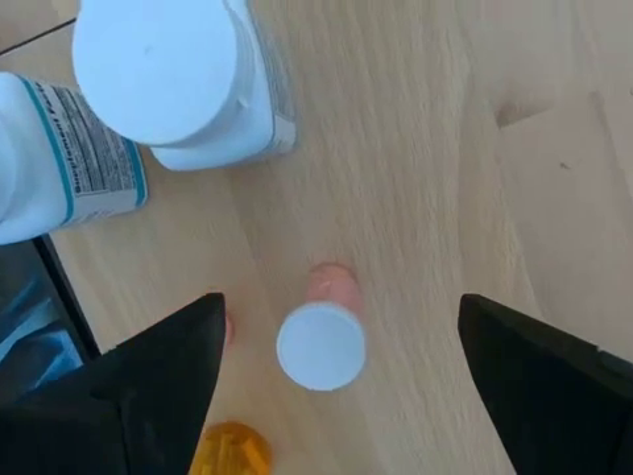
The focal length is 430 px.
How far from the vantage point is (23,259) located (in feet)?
0.810

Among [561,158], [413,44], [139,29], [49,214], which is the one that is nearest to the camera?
[139,29]

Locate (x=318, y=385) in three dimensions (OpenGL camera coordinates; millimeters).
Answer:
(1, -44, -129)

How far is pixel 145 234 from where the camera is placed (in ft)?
0.624

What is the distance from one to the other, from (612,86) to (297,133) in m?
0.152

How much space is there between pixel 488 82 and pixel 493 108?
13mm

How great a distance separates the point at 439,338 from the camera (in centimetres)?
18.7

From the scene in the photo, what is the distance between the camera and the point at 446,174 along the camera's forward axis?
0.174 metres

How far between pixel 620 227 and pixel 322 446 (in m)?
0.182

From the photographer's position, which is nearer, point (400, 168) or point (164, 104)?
point (164, 104)

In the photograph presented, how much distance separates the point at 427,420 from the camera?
0.642ft

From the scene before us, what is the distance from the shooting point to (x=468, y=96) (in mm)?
168

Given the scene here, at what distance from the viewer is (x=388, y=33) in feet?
0.544

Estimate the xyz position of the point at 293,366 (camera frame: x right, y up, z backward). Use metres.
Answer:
(-0.007, -0.039, -0.129)

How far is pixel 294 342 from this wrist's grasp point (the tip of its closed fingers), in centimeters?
2.7

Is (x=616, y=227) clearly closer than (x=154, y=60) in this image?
No

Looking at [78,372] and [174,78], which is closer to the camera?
[78,372]

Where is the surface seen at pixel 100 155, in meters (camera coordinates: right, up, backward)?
(-0.078, 0.030, -0.153)

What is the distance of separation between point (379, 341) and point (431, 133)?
0.091 metres

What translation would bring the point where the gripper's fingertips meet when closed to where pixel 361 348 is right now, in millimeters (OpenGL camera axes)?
(5, -14, -15)

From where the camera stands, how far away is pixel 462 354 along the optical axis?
188 millimetres

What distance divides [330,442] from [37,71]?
214 mm

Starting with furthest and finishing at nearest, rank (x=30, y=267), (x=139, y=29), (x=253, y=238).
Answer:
(x=30, y=267) → (x=253, y=238) → (x=139, y=29)

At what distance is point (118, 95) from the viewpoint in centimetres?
9.6

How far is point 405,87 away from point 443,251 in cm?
6.8

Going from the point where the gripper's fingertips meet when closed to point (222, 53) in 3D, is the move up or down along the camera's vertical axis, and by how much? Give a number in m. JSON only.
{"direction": "up", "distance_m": 0.058}

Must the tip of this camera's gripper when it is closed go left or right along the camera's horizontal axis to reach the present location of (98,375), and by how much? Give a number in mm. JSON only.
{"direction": "left", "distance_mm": 41}
